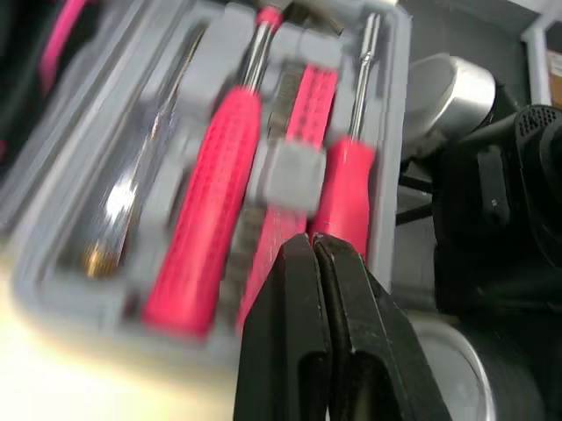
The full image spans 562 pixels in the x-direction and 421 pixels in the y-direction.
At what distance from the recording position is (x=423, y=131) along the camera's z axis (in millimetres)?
293

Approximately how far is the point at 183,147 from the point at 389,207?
0.085m

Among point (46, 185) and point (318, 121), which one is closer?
point (46, 185)

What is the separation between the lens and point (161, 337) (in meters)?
0.108

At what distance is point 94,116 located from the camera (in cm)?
13.1

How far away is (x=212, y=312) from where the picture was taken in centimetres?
11.4

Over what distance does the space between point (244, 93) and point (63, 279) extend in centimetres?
9.6

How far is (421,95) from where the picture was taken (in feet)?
0.973

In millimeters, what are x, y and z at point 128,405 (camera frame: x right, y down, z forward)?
(-49, 61, 107)

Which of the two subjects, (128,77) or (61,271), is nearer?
(61,271)

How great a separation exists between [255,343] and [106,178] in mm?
94

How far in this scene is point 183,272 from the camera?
11.3 cm

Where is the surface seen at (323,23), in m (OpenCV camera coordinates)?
(0.020, -0.096, 0.175)

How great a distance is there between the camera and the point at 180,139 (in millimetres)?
135

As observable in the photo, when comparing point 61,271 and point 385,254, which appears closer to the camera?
point 61,271

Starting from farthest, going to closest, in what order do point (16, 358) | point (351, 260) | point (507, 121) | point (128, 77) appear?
point (507, 121), point (128, 77), point (16, 358), point (351, 260)

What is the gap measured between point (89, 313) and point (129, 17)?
0.122 m

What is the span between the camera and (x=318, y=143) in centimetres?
14.4

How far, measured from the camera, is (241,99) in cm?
14.3

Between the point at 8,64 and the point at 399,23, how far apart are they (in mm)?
174

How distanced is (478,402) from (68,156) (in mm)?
220

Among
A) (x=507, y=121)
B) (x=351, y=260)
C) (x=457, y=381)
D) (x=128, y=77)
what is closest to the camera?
(x=351, y=260)

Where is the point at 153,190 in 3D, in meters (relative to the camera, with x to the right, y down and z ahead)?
(-0.048, -0.008, 0.126)
